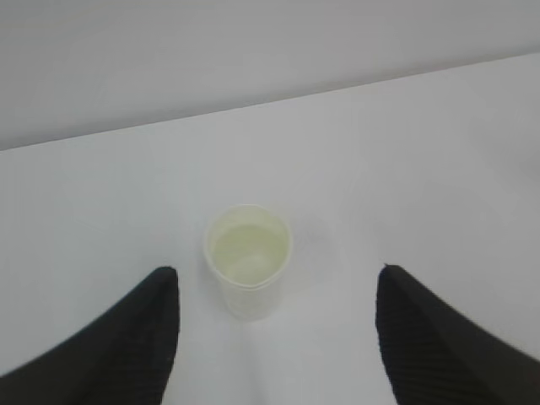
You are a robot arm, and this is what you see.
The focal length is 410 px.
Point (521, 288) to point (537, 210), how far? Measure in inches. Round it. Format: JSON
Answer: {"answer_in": 4}
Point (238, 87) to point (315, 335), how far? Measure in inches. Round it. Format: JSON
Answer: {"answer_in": 14}
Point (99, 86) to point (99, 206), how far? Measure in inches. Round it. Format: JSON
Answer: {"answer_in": 6}
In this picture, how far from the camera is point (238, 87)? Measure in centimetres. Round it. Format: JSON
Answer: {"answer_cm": 57}
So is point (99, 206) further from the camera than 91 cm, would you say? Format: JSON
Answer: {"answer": false}
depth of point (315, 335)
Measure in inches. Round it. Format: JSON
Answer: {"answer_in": 14}
